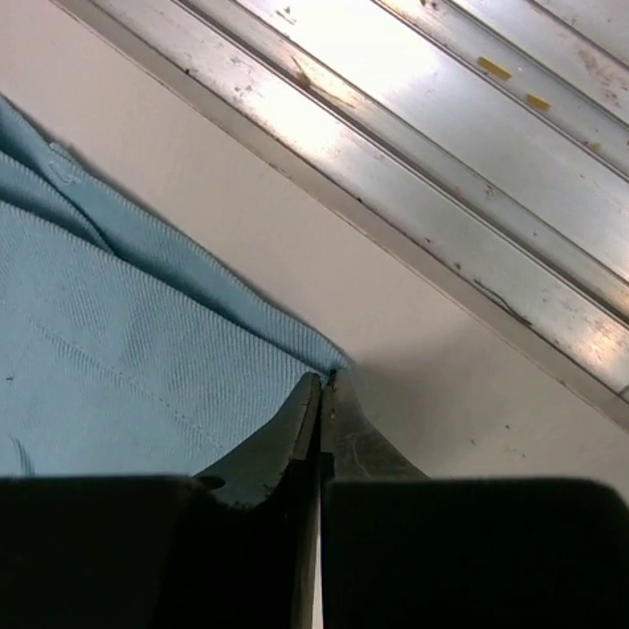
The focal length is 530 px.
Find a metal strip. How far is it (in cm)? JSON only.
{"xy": [364, 168], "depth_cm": 14.6}
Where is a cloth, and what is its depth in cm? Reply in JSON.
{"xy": [92, 344], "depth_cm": 17.4}
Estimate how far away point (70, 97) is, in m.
0.153
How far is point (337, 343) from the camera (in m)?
0.157
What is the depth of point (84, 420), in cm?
18.8
